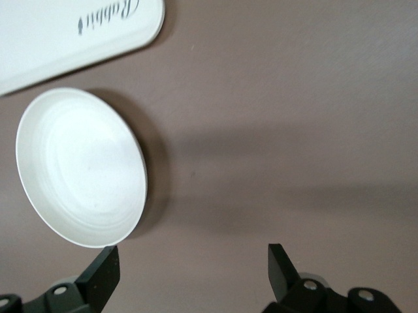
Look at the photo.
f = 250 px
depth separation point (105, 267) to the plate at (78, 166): 201 millimeters
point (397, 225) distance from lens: 218 millimeters
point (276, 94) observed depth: 228 millimeters
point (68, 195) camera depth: 348 millimeters
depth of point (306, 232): 247 millimeters
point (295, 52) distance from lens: 215 millimeters
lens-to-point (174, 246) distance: 306 millimeters
